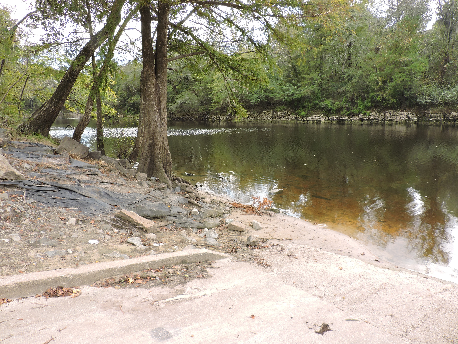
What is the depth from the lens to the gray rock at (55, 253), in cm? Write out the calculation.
Opposite edges: (44, 253), (66, 251)
True size across the view ≈ 25.5 cm
Size in the image = √((66 - 44)² + (253 - 251)²) = 22 px
Focal length ≈ 260 px
Distance = focal length · true size / size in the image = 260 · 25.5 / 22 = 301.4 cm
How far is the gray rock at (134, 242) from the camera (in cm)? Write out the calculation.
Opposite edges: (126, 241), (141, 241)
True size across the view ≈ 20.8 cm
Size in the image = 141 - 126 = 15 px
Distance = focal length · true size / size in the image = 260 · 20.8 / 15 = 360.5 cm
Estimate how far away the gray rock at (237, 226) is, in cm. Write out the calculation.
Opposite edges: (227, 225), (246, 228)
True size across the view ≈ 37.1 cm
Size in the image = √((246 - 227)² + (228 - 225)²) = 19 px
Distance = focal length · true size / size in the image = 260 · 37.1 / 19 = 507.7 cm
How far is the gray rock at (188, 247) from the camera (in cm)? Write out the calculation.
Opposite edges: (182, 249), (196, 247)
True size across the view ≈ 20.1 cm
Size in the image = √((196 - 182)² + (249 - 247)²) = 14 px
Distance = focal length · true size / size in the image = 260 · 20.1 / 14 = 373.3 cm
